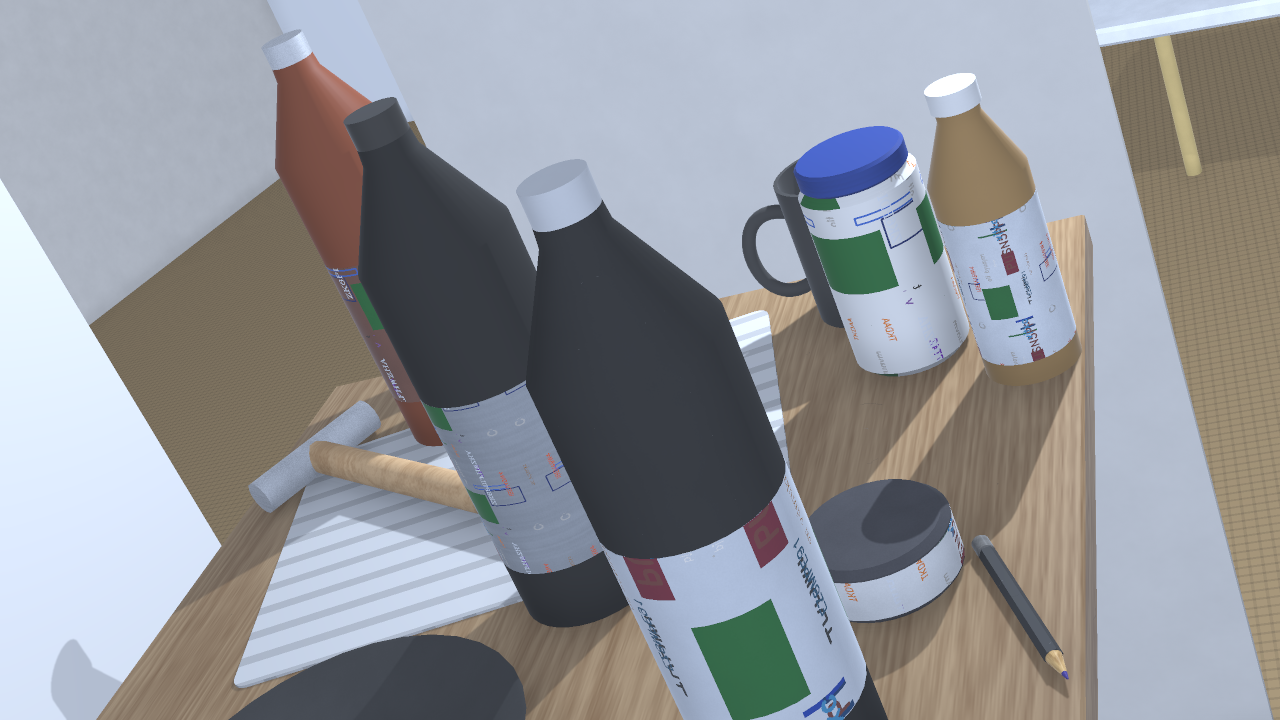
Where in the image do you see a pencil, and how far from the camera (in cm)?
[1020,604], 77.6 cm

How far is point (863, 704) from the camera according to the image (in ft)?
2.352

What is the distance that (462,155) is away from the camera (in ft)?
5.303

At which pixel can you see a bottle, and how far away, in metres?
(475,359), 0.835 metres

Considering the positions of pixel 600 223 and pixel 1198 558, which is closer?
pixel 600 223

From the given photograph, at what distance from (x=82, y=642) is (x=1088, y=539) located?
866 millimetres

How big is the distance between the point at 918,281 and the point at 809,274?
0.131 m

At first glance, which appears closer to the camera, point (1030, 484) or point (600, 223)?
point (600, 223)

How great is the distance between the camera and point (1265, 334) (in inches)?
95.63

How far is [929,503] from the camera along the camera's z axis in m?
0.831

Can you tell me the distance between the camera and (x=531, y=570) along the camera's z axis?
90.2 centimetres

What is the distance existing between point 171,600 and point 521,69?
0.597 m

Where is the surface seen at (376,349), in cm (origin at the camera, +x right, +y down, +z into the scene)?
(-19.1, -0.8, 115.6)

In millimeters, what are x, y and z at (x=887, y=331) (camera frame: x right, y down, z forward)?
(156, -18, 1002)

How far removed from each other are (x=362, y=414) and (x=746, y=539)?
63.2cm

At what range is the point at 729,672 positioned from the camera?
68.0 centimetres

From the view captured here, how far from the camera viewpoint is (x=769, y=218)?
1104mm

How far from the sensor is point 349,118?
2.692 feet

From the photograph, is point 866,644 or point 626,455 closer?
point 626,455
